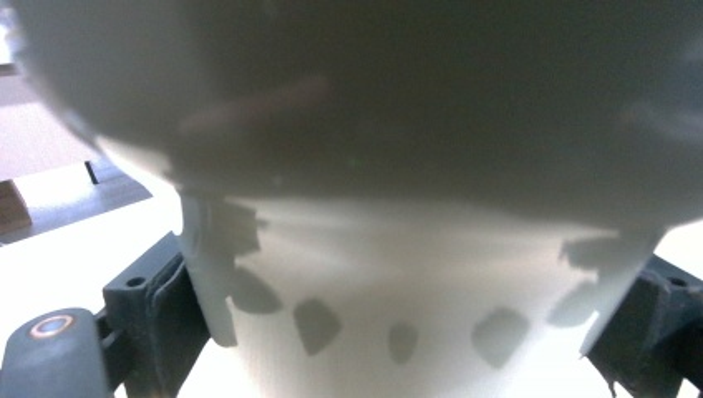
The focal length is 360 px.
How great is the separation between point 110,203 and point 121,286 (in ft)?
6.606

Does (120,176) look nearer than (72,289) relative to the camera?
No

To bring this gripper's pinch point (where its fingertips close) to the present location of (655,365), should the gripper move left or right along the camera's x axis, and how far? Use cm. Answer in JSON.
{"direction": "right", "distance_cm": 4.8}

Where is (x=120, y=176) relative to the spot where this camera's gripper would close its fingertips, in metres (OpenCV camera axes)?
(-1.298, -0.134, 1.877)

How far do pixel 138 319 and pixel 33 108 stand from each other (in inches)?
62.81

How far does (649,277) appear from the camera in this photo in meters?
0.065

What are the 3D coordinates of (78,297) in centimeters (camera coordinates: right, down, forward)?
(-21.6, 7.8, 28.2)

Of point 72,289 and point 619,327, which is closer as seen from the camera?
point 619,327

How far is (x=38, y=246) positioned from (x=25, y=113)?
48.48 inches

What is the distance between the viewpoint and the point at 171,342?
0.229 ft

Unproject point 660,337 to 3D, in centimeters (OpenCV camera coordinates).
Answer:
(5.6, 2.5, 6.5)

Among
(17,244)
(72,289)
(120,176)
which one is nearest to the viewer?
(72,289)

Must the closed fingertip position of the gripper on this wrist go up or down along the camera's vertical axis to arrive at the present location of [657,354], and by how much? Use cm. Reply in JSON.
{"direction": "down", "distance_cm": 2.1}

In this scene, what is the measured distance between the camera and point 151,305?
64 millimetres

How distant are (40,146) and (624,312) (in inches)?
66.22

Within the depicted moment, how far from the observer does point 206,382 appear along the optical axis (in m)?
0.220

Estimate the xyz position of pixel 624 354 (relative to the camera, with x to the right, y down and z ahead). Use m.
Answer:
(0.054, 0.030, 0.070)

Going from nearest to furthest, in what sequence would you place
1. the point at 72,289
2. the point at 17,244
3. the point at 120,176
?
the point at 72,289
the point at 17,244
the point at 120,176

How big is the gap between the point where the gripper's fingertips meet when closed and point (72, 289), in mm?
302

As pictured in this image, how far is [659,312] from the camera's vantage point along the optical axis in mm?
64

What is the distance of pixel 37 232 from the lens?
152.3 cm

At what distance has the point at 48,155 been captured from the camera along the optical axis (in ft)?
4.244

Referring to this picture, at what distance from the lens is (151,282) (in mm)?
65

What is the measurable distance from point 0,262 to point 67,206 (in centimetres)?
174.3

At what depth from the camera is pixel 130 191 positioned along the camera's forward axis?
1840mm

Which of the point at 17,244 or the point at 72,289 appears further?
the point at 17,244
